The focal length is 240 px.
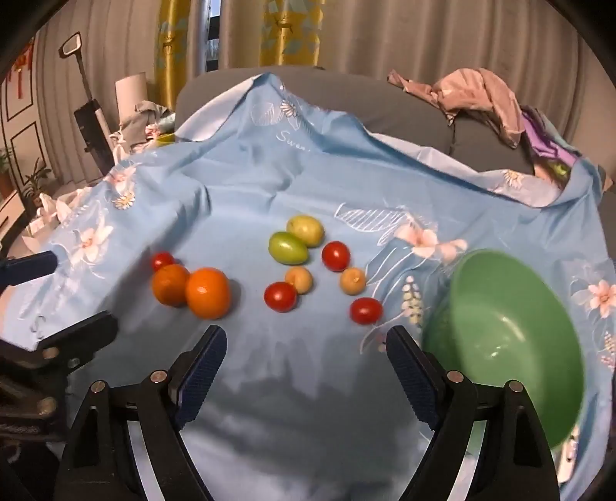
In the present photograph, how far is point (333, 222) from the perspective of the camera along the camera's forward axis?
11.59 inches

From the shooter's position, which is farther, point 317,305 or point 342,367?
point 317,305

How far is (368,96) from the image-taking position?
447mm

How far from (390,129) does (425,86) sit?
0.232 metres

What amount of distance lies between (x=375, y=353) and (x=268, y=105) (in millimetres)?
557

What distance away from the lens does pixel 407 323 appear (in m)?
0.185

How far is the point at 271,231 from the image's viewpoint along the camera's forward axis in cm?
29.5

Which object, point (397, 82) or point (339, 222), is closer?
point (339, 222)

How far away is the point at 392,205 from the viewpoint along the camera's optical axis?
35.7 cm

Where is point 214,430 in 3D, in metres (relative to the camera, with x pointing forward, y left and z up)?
(0.127, 0.064, -0.116)

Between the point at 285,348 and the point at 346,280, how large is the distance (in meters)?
0.087

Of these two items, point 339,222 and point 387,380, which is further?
point 339,222

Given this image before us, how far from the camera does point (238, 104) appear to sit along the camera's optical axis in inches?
18.88

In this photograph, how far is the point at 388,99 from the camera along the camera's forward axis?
0.444 meters

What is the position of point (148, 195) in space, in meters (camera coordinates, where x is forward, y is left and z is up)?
(0.301, 0.248, 0.108)

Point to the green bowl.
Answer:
(512, 339)

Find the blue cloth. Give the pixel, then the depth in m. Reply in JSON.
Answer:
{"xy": [246, 185], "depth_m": 0.307}

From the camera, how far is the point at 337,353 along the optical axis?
0.192 meters
